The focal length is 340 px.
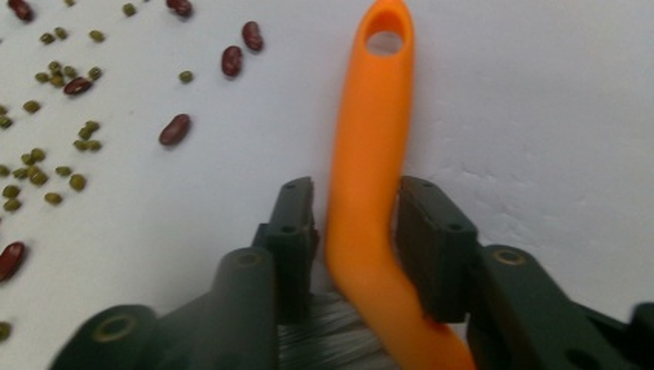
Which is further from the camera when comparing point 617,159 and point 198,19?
point 198,19

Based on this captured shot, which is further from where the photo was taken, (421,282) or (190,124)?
(190,124)

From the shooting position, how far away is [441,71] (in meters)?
0.134

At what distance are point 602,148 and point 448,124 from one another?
53mm

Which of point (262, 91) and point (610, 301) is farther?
point (262, 91)

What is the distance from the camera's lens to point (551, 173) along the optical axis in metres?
0.113

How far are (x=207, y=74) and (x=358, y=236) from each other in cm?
10.0

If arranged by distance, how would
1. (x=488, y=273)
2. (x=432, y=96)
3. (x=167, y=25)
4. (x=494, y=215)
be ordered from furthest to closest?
(x=167, y=25)
(x=432, y=96)
(x=494, y=215)
(x=488, y=273)

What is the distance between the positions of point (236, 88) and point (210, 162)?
35 millimetres

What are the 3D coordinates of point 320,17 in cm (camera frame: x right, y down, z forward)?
(-0.3, -7.6, 15.0)

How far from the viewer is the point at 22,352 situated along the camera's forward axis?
10.2 centimetres

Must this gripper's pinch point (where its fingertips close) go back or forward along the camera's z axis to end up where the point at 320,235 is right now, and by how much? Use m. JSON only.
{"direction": "back", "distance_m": 0.018}

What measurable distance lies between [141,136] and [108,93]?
3.0cm

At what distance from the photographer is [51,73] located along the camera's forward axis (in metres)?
0.146

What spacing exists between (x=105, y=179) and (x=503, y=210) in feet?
0.464

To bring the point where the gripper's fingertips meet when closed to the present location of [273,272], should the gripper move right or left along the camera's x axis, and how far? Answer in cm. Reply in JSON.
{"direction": "left", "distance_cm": 1.9}

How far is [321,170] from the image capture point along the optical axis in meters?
0.120

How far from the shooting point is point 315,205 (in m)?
0.101

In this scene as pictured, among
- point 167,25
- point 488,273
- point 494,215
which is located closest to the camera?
point 488,273

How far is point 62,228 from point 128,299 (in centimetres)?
3.8

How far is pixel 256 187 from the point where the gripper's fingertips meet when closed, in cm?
3.5

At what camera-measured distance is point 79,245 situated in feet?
0.375

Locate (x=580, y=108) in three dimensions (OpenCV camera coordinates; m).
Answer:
(0.094, -0.029, 0.123)

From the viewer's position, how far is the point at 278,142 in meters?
0.125

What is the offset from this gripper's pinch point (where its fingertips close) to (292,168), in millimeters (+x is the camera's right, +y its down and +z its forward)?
(-21, -14, 8)

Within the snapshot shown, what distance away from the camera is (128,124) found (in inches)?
5.26

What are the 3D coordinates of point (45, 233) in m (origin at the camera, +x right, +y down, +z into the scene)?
(-0.099, 0.017, 0.117)
